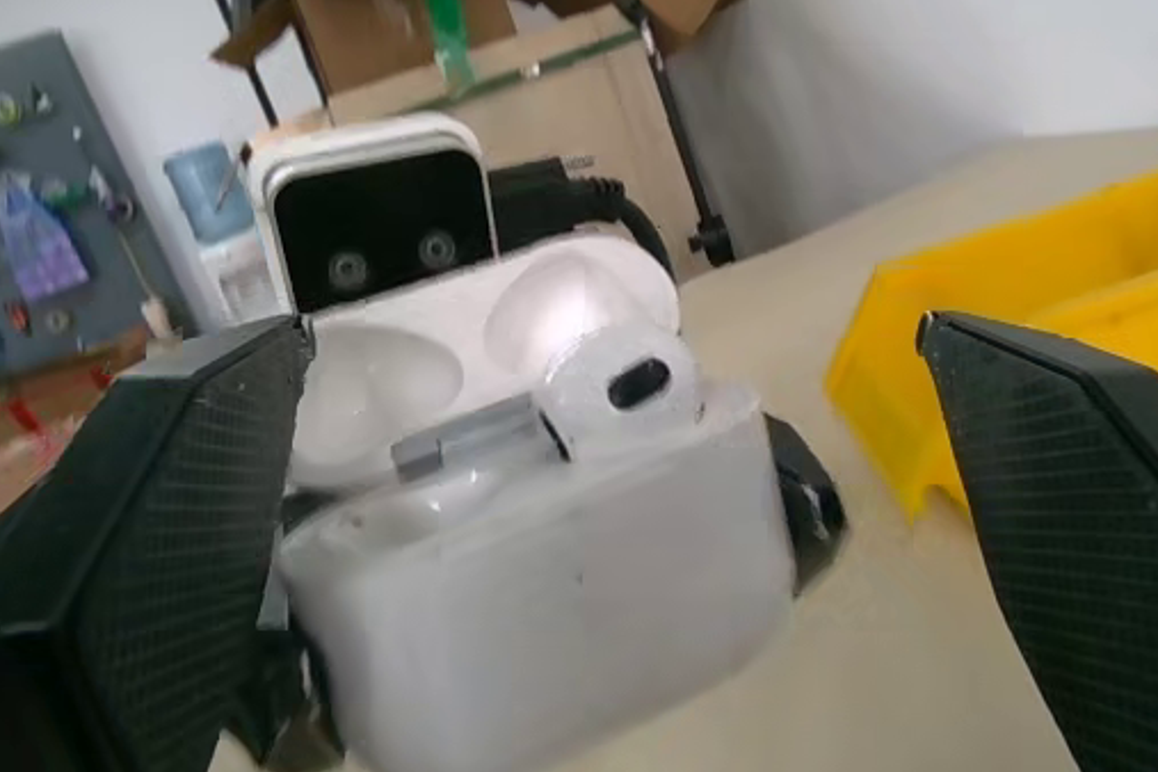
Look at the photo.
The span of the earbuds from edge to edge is 1.7 cm.
